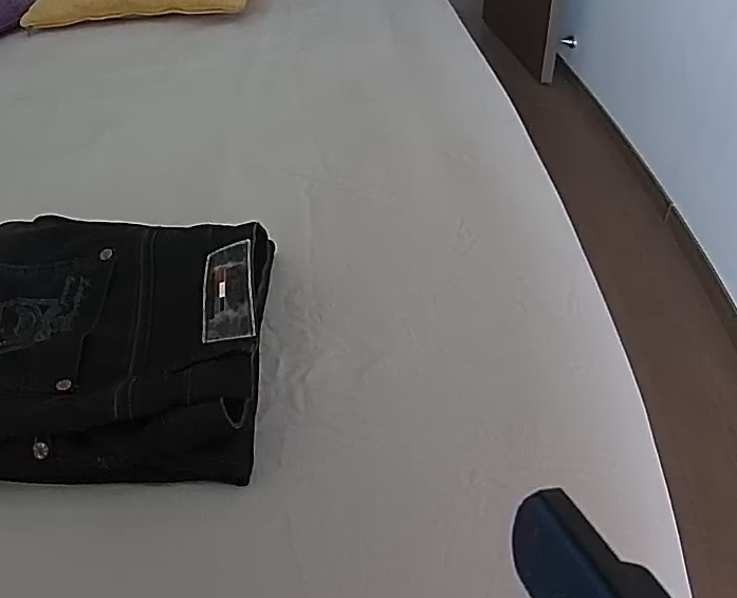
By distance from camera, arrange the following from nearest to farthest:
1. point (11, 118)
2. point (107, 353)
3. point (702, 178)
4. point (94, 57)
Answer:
point (107, 353)
point (11, 118)
point (94, 57)
point (702, 178)

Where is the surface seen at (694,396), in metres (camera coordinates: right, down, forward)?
(0.768, 0.219, 1.362)

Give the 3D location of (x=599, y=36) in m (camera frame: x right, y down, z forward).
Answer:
(0.928, -0.988, 2.248)

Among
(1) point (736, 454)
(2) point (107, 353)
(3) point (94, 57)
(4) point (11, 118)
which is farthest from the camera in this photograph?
(1) point (736, 454)

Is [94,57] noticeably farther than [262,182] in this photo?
Yes

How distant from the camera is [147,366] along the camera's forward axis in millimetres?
395

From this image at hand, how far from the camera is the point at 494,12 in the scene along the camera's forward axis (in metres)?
2.991

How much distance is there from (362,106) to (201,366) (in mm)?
470

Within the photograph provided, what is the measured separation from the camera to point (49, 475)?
0.338 m

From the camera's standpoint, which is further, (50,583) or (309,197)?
(309,197)

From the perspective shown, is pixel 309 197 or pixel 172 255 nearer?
pixel 172 255

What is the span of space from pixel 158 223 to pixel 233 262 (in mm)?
143

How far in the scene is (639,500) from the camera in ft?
1.225

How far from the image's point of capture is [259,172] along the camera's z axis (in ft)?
2.057

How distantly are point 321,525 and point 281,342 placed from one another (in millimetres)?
147

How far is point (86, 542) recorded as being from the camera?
0.322 meters

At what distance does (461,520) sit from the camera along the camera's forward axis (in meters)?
0.358

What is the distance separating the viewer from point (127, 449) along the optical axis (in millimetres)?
344

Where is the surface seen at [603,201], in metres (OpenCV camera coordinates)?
(0.751, -0.301, 1.942)

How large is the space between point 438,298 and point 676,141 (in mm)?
1658

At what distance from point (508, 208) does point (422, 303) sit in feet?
0.556

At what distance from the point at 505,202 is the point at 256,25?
1.948ft

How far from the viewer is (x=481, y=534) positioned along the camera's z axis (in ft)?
1.155
